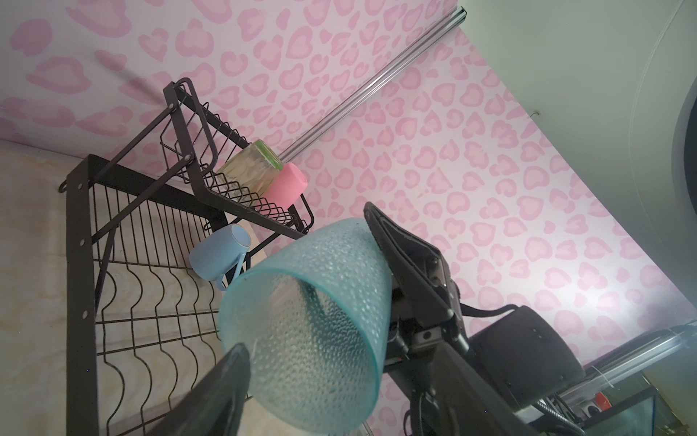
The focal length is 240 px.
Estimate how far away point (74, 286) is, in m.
0.30
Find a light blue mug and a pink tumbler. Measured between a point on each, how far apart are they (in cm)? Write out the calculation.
Light blue mug: at (221, 250), depth: about 49.0 cm
Pink tumbler: at (289, 185), depth: about 48.0 cm
Offset in the image plane: about 18.3 cm
Depth offset = 49.0 - 48.0 = 1.0 cm
Distance = sqrt(offset in the image plane^2 + depth offset^2) = sqrt(18.3^2 + 1.0^2) = 18.3 cm
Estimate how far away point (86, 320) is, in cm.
27.6
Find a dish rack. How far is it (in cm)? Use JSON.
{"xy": [143, 341], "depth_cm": 35.4}
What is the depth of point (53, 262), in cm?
32.9
